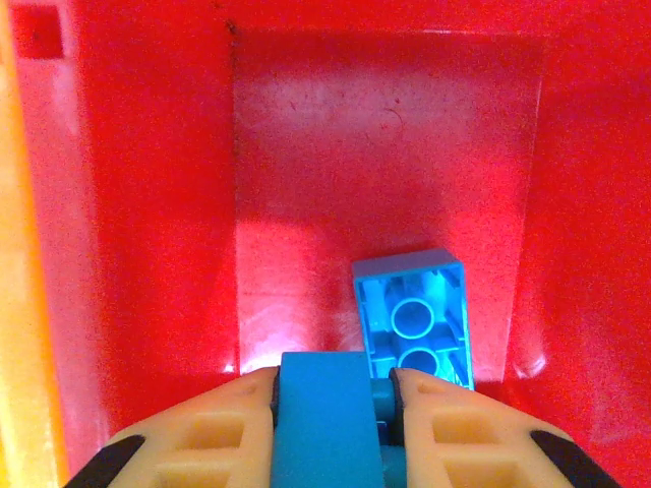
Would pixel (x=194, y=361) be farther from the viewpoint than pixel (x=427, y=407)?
Yes
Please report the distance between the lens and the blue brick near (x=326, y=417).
0.070m or so.
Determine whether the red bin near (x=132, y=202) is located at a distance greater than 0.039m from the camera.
Yes
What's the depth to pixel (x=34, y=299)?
Around 0.063m.
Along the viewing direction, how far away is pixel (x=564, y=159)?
Approximately 0.114m.
